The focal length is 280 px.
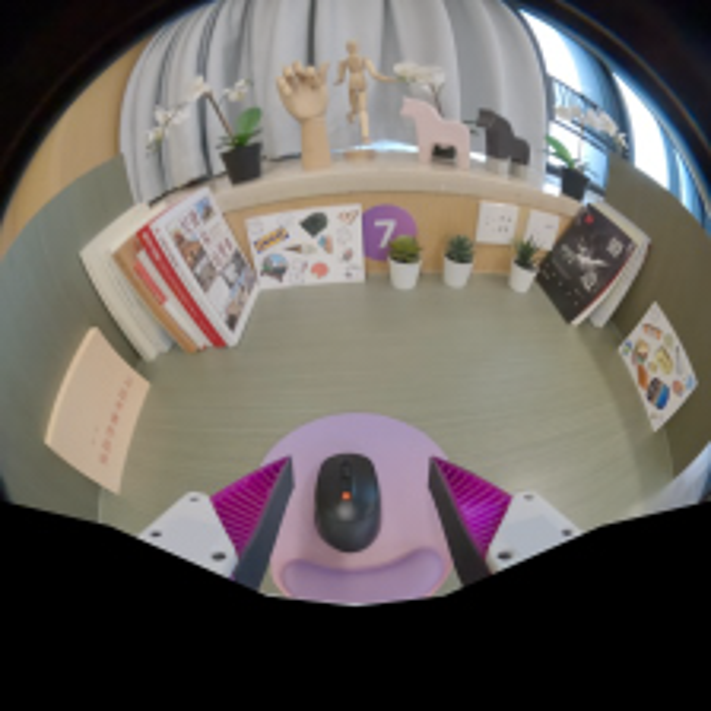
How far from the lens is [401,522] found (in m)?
0.248

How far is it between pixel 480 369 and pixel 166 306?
488mm

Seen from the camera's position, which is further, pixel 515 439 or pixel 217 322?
pixel 217 322

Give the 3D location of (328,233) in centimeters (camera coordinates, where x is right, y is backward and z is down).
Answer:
(-5.0, -46.8, -21.9)

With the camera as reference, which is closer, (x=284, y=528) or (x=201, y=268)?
(x=284, y=528)

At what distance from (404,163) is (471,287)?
282 mm

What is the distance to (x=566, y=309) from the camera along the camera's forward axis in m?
0.434

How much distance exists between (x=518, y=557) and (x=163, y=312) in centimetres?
48.7

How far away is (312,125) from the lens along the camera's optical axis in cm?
36.3

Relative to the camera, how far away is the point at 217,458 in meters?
0.305

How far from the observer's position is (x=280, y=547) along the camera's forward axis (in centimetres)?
23.2

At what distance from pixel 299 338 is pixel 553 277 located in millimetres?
538

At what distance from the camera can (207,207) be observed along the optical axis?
1.237ft

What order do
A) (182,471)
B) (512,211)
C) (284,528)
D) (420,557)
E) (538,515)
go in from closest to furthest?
1. (538,515)
2. (420,557)
3. (284,528)
4. (182,471)
5. (512,211)

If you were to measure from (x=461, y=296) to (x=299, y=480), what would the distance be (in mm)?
414

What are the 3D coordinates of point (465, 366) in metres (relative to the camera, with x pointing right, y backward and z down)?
(0.157, -0.381, 0.017)

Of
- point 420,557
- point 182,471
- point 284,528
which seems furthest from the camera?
point 182,471

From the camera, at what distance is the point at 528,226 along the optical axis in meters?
0.446

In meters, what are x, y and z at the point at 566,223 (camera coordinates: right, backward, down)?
(0.470, -0.426, -0.292)

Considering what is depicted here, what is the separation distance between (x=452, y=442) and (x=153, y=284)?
1.543ft

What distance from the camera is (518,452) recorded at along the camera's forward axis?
0.939 ft

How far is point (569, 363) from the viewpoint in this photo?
36.7cm

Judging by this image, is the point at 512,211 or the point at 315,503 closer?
the point at 315,503
